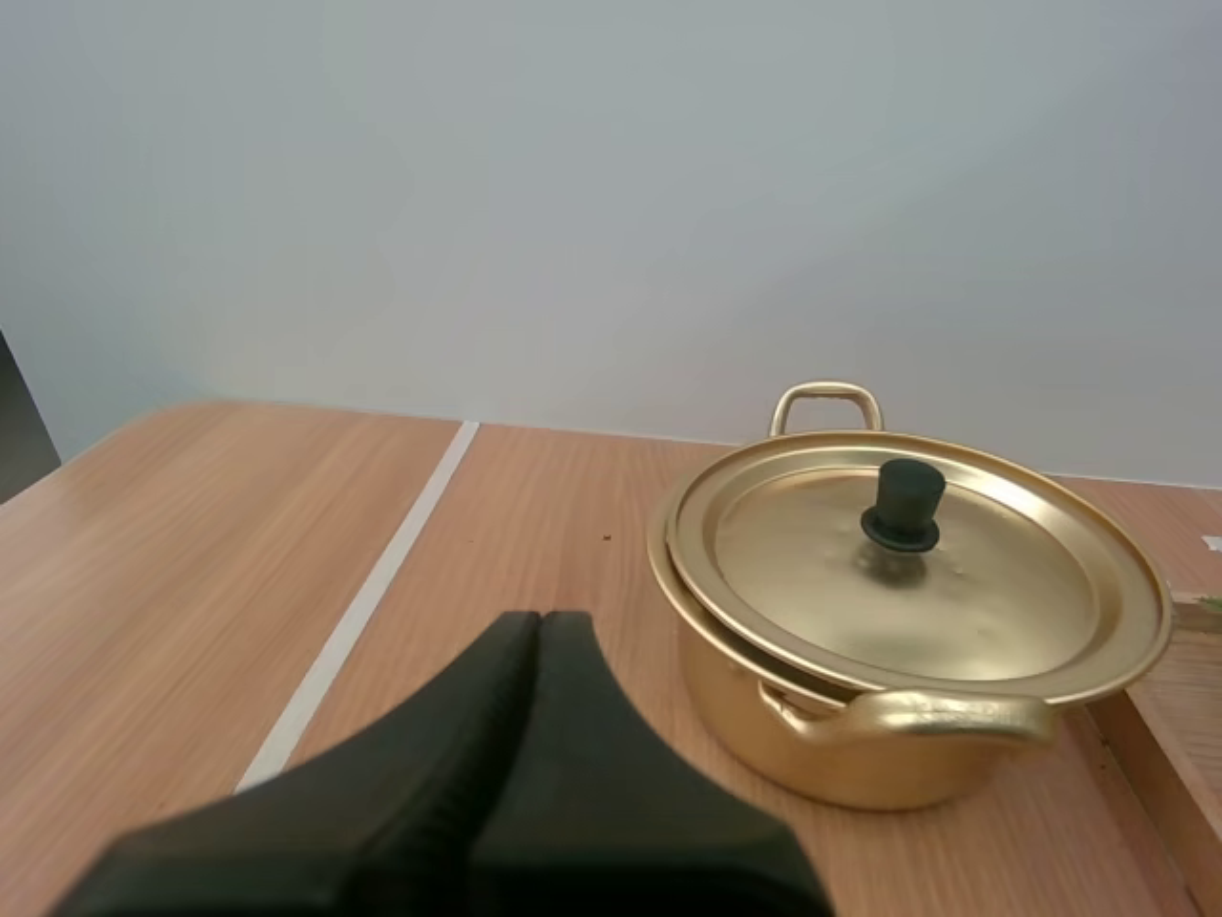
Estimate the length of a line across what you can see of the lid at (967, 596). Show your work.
Actual size ≈ 16.8 cm
Edges: (704, 469), (1136, 677)
Size in pixels = sqrt((1136 - 704)^2 + (677 - 469)^2) = 479 px
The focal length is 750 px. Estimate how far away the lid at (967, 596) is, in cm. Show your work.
Distance = focal length * actual size / size in pixels = 750 * 16.8 / 479 = 26.3 cm
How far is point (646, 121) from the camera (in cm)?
39.6
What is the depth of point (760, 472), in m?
0.32
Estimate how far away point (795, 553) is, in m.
0.27
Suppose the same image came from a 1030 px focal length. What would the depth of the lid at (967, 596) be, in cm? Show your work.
Distance = focal length * actual size / size in pixels = 1030 * 16.8 / 479 = 36.1 cm
